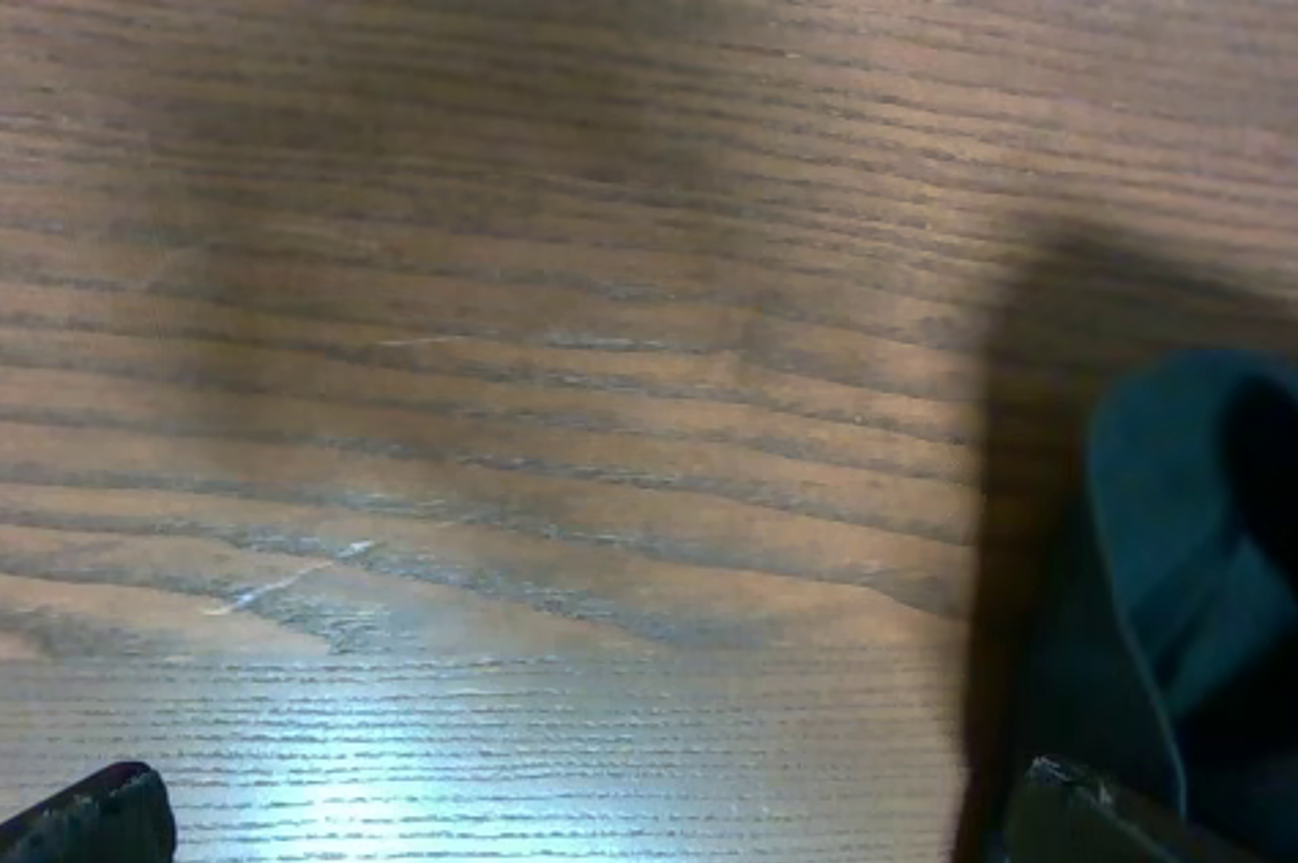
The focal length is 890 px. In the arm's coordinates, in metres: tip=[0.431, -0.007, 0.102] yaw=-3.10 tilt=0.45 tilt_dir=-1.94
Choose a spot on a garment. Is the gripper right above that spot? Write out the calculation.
Garment: pixel (1272, 602)
Going straight down, the gripper lands at: (498, 616)
Offset right in the image ≈ 0.196 m
Offset up in the image ≈ 0.002 m
Image right, in the arm's axes = (cos(yaw), sin(yaw)) = (cos(-3.10), sin(-3.10)) = (-0.999, -0.042)
Image up, in the arm's axes = (-sin(yaw), cos(yaw)) = (0.042, -0.999)
Move = offset right * image right + offset up * image up = 0.196 * (-0.999, -0.042) + 0.002 * (0.042, -0.999) = (-0.196, -0.010) m
Target = tip + move = (0.431, -0.007) + (-0.196, -0.010) = (0.235, -0.017) m
Distance to move = sqrt((-0.196)^2 + (-0.010)^2) = 0.196 m
Lined up (within 0.02 m)? 0.196 >= 0.02, so no
